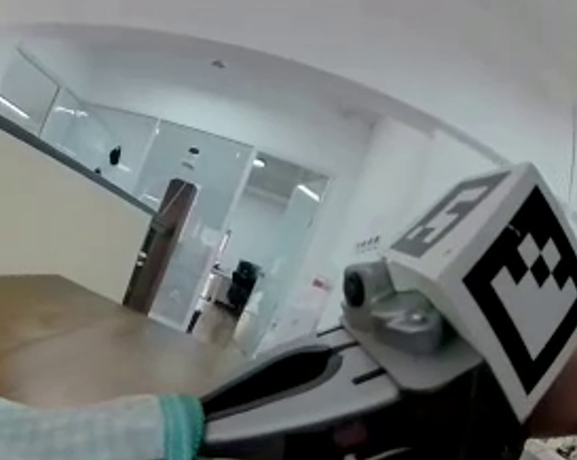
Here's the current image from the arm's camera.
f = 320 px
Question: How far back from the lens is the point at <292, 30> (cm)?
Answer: 200 cm

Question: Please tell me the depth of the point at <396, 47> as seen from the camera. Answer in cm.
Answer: 207 cm

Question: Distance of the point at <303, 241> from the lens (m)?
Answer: 3.95 m

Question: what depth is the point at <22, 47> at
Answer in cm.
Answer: 253 cm

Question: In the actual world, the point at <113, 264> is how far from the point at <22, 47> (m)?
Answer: 3.44 m

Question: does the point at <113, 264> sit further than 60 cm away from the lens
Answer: Yep

